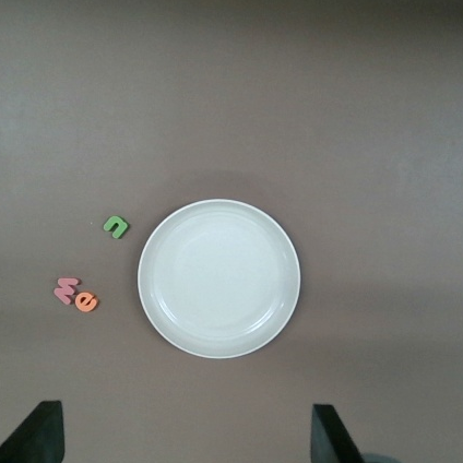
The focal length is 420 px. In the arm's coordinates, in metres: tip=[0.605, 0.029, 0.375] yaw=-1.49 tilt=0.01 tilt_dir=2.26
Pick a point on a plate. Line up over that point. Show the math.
Plate: at (220, 273)
Where the gripper would land: (209, 271)
Error right in the picture ≈ 0.014 m
Error up in the picture ≈ -0.002 m
Picture right, in the arm's axes = (cos(yaw), sin(yaw)) = (cos(-1.49), sin(-1.49)) = (0.081, -0.997)
Picture up, in the arm's axes = (-sin(yaw), cos(yaw)) = (0.997, 0.081)
Move = error right · picture right + error up · picture up = 0.014 · (0.081, -0.997) + (-0.002) · (0.997, 0.081) = (-0.001, -0.014) m
New position = tip + move = (0.605, 0.029) + (-0.001, -0.014) = (0.604, 0.015) m
Length of the move = √((-0.001)² + (-0.014)²) = 0.014 m
Lined up to begin with (within 0.02 m)? 0.014 < 0.02, so yes
